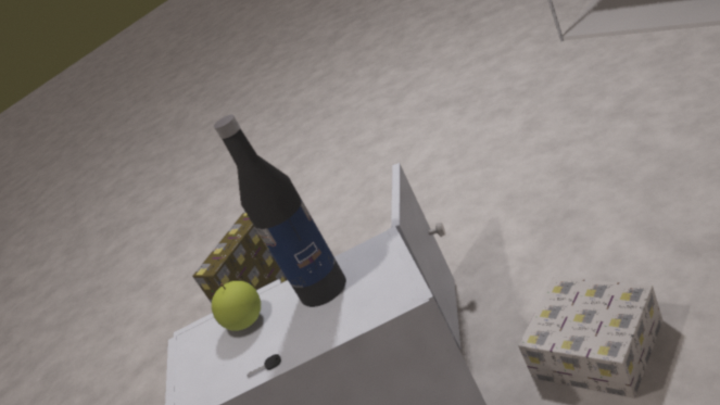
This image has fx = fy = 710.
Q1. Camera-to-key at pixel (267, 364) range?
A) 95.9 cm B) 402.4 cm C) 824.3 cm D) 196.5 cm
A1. A) 95.9 cm

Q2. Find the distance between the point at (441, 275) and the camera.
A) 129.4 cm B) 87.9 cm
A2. A) 129.4 cm

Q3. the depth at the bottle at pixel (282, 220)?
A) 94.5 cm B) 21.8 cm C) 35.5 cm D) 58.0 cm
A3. A) 94.5 cm

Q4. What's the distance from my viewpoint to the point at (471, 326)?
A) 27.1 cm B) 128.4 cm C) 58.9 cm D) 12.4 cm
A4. B) 128.4 cm

